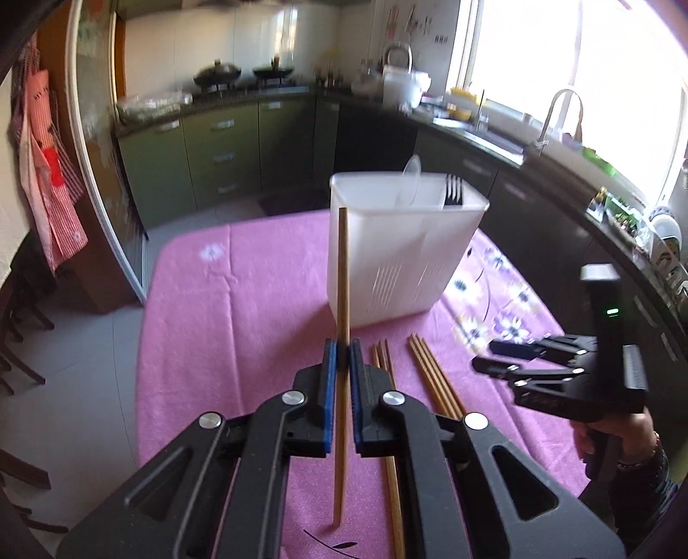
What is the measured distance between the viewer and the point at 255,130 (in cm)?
140.8

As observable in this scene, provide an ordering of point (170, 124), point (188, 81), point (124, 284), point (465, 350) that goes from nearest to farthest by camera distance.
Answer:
point (465, 350), point (124, 284), point (170, 124), point (188, 81)

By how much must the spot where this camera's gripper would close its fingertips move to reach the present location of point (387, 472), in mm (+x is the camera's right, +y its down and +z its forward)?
(42, 138, 62)

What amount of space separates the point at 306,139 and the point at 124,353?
5.624ft

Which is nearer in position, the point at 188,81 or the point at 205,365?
the point at 205,365

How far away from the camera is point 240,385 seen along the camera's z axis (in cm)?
24.0

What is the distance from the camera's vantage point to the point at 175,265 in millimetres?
344

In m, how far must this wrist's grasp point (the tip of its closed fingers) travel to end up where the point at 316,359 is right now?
0.150

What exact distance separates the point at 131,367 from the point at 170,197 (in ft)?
3.491

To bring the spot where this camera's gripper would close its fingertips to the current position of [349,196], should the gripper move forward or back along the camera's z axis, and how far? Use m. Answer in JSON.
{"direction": "forward", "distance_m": 0.101}

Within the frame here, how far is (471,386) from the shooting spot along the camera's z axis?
258 mm

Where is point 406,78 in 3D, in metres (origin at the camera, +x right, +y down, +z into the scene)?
(0.329, -1.020, 1.007)

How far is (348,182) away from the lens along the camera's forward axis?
0.223 metres

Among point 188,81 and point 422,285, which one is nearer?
point 422,285

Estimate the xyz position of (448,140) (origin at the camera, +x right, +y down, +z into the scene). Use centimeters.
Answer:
(41.7, -54.9, 85.7)

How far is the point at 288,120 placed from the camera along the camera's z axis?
1.471m

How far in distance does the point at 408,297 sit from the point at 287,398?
22.9cm

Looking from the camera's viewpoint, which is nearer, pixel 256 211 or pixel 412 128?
pixel 412 128

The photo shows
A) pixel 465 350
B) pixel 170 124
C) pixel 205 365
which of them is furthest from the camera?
pixel 170 124

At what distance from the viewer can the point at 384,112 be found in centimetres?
105.7

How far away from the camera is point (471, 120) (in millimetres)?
1113

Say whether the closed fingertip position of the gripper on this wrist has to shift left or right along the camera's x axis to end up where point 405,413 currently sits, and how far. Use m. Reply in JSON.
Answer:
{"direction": "right", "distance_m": 0.020}

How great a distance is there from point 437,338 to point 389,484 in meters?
0.180

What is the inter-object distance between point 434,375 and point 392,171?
1.150m

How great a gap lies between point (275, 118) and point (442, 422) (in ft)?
5.859

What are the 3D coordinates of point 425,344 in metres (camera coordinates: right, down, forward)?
(0.098, 0.072, 0.292)

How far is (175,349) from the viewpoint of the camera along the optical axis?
0.837ft
